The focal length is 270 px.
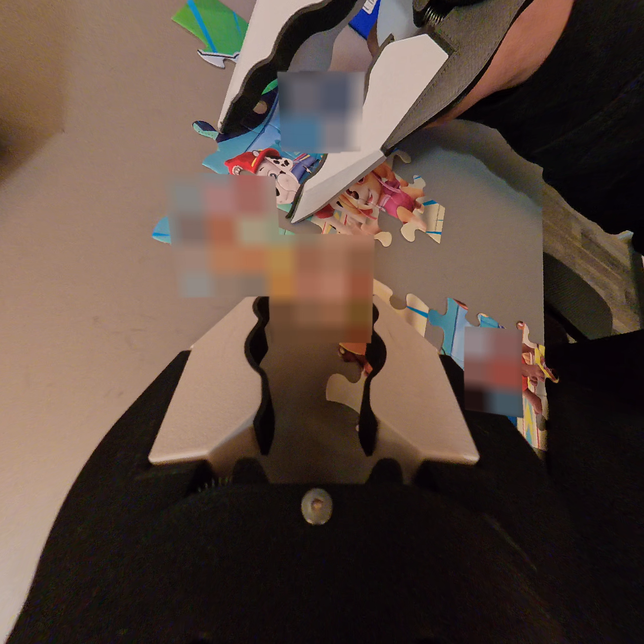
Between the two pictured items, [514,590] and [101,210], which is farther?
[101,210]

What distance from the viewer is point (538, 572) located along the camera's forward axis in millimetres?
45

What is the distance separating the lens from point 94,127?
139 millimetres

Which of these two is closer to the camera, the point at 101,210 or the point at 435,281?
the point at 101,210

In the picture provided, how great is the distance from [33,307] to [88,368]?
0.033 m

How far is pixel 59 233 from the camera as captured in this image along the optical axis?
0.122 m

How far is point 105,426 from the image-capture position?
4.41 inches

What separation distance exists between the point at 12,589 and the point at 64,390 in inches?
2.58

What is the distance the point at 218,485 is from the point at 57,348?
101mm

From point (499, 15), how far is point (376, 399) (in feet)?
0.489

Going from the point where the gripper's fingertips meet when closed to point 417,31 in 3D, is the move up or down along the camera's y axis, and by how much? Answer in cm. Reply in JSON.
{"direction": "up", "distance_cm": 11.6}

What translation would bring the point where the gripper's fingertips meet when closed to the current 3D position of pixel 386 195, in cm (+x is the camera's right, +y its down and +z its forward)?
(5.1, -8.5, 5.9)

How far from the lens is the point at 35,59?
13.5 centimetres

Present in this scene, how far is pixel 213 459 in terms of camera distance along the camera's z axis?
0.062m

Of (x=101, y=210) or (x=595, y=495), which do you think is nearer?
(x=101, y=210)

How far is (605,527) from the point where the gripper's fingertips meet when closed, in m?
0.235

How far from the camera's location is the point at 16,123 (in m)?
0.125

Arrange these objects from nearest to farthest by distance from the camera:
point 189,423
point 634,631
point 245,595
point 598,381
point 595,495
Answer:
point 245,595 → point 189,423 → point 634,631 → point 595,495 → point 598,381

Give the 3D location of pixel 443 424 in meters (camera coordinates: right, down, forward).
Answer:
(0.031, 0.026, 0.070)

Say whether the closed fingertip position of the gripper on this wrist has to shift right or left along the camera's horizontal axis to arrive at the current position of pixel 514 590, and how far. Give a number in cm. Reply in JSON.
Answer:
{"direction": "right", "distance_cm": 2.9}

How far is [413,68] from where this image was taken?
0.115m

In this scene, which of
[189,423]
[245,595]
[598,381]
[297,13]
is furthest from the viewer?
[598,381]

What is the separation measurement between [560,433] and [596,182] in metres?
0.206

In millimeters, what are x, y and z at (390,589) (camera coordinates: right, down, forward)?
(10, 40, 41)

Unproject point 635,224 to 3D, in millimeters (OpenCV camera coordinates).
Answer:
(285, -89, 246)

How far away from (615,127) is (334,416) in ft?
0.881

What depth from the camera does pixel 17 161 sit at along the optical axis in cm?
12.2
